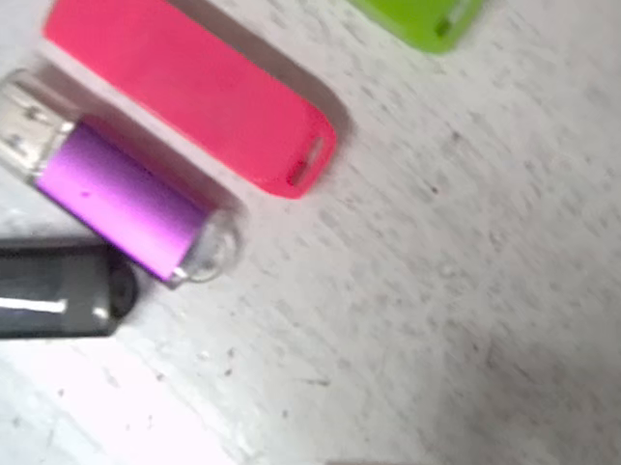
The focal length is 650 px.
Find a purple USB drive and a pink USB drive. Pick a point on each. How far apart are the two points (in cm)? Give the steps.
Purple USB drive: pixel (177, 236), depth ~ 12.3 cm
Pink USB drive: pixel (151, 52), depth ~ 12.2 cm
Gap across the image ~ 3.3 cm
Depth gap = 12.3 - 12.2 = 0.1 cm
Total distance = sqrt(gap across the image**2 + depth gap**2) = sqrt(3.3**2 + 0.1**2) = 3.3 cm
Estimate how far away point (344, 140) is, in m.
0.131
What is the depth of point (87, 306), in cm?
12.3
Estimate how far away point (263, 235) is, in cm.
13.1
